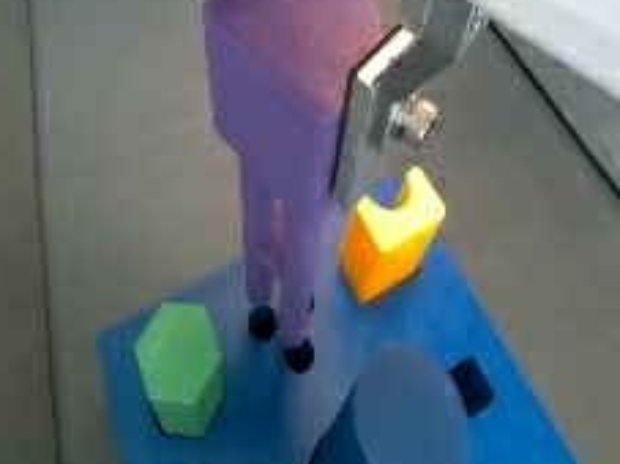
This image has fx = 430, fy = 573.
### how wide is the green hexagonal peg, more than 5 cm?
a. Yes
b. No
b. No

